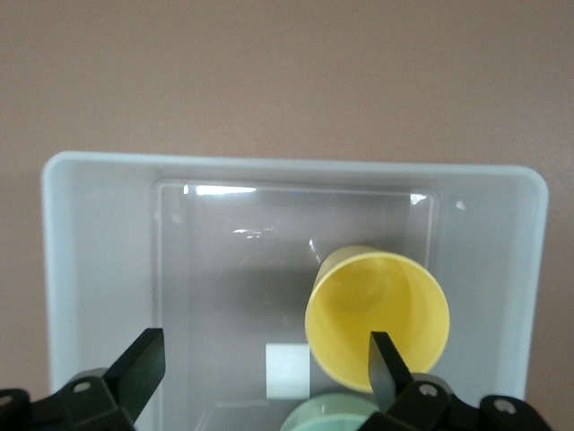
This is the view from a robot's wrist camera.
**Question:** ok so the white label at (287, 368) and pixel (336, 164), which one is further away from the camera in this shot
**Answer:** The white label at (287, 368)

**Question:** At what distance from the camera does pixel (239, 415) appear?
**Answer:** 11.3 inches

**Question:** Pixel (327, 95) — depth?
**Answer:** 10.3 inches

